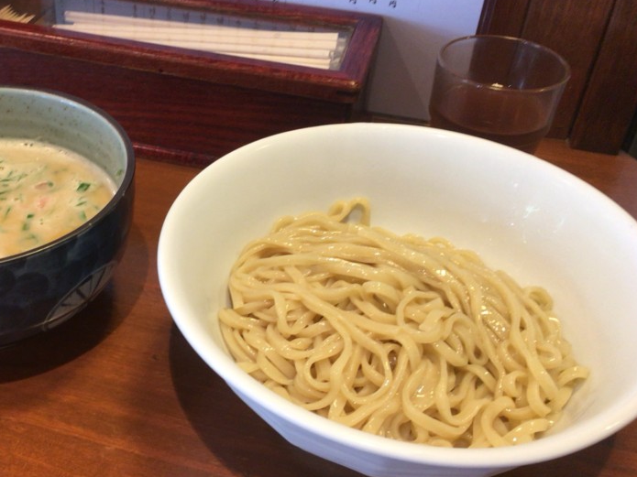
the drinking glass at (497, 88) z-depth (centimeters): 52
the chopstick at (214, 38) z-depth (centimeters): 56
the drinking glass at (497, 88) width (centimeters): 7
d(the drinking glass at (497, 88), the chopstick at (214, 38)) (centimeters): 16
